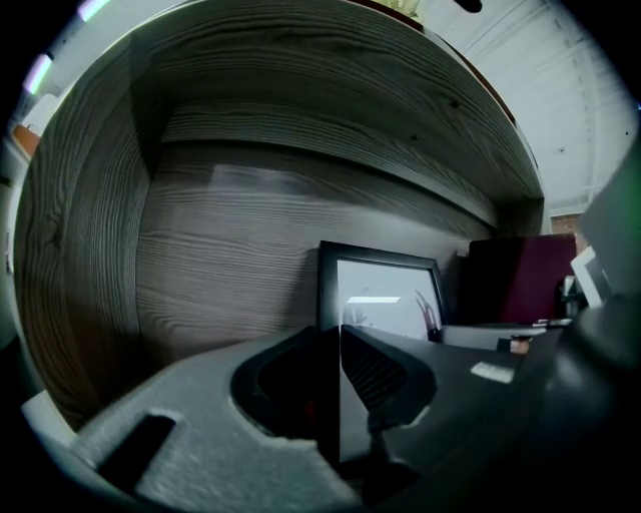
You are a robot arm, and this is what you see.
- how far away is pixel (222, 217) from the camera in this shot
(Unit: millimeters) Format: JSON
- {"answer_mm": 127}
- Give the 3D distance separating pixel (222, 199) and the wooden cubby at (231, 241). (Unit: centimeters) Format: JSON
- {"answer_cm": 4.3}
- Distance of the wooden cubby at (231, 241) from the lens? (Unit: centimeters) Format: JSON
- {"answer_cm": 12.9}
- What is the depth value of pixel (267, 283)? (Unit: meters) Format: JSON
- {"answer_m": 0.136}
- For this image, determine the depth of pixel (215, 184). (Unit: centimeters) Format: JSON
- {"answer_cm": 12.5}
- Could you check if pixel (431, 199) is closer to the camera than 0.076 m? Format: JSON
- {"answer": false}
